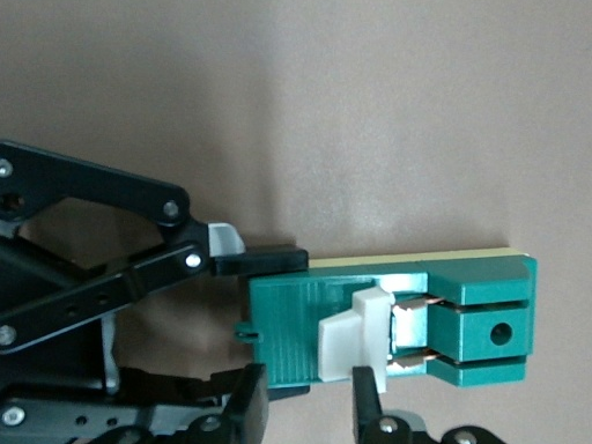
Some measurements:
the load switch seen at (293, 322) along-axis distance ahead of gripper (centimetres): 0.8
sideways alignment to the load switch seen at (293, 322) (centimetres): 0.5 left
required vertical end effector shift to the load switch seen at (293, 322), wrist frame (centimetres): 2.7 up
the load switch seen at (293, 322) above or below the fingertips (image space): above
